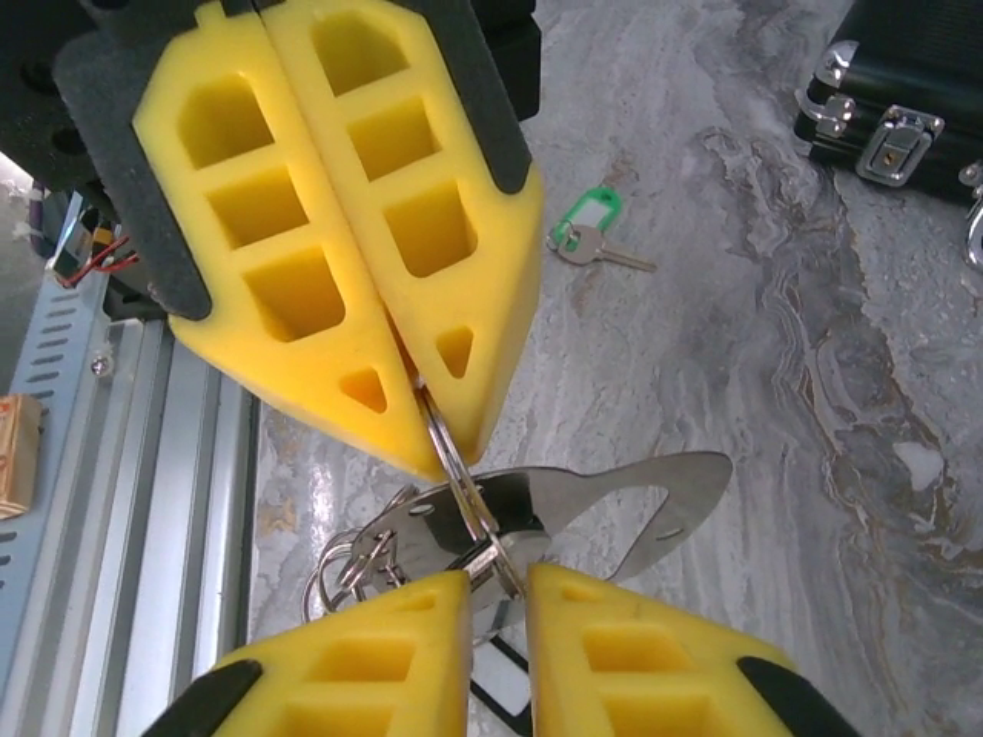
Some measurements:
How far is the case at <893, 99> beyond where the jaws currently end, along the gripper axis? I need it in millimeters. 248
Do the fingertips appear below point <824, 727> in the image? no
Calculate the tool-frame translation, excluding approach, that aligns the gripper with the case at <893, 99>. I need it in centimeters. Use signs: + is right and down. 19.5, -6.8
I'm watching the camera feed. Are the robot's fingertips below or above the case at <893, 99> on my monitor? below
